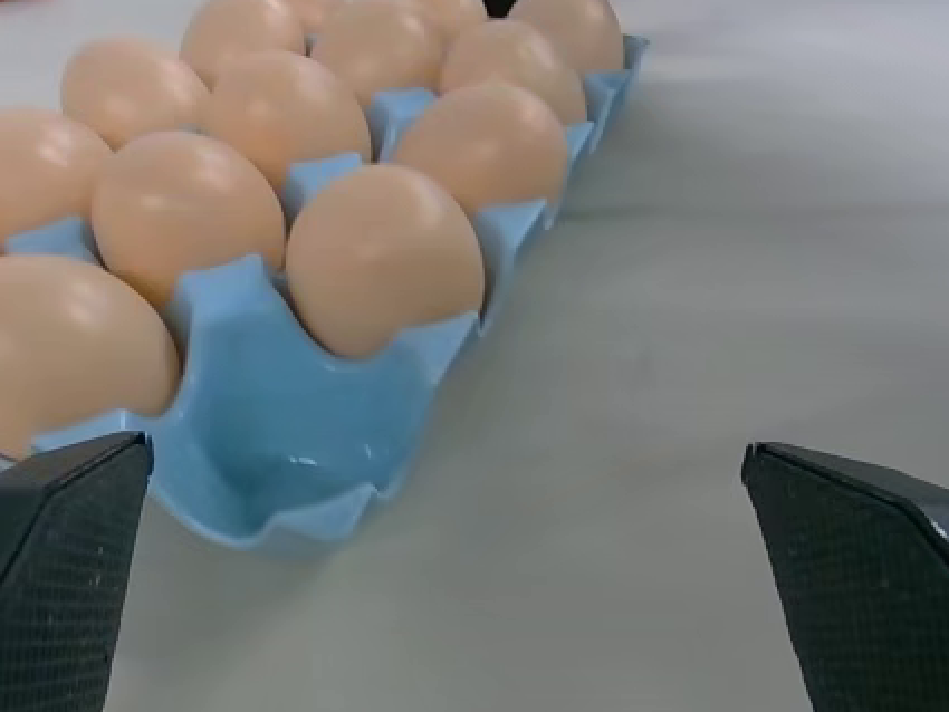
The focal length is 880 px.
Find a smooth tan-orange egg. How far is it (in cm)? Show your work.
Location: (43, 342)
Edge pixels: (19, 255), (73, 426)
Apparent span = √((73 − 19)² + (426 − 255)²) = 179 px
Real span ≈ 3.1 cm
Depth = focal length × real span ÷ apparent span = 880 × 3.1 ÷ 179 = 15.2 cm
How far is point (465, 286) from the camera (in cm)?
16.8
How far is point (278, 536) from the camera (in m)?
0.126
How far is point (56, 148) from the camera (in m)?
0.193
